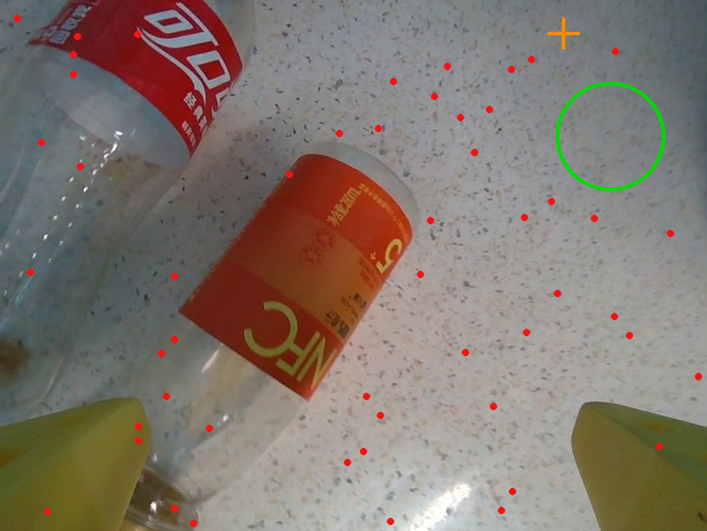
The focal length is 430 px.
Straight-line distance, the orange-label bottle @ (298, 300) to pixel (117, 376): 8.9 centimeters.
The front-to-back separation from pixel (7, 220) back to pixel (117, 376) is 4.2 centimeters.
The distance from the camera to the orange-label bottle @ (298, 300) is 14.0 centimeters.
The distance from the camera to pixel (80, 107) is 13.5 centimeters.
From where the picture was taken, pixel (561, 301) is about 24.8 centimeters away.
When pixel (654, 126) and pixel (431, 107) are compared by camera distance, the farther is pixel (654, 126).
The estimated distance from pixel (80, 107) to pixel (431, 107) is 17.9 centimeters.
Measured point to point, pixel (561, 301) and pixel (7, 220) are 25.8 centimeters apart.
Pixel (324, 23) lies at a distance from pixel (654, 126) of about 24.7 centimeters.
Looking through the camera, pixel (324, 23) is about 23.9 centimeters away.
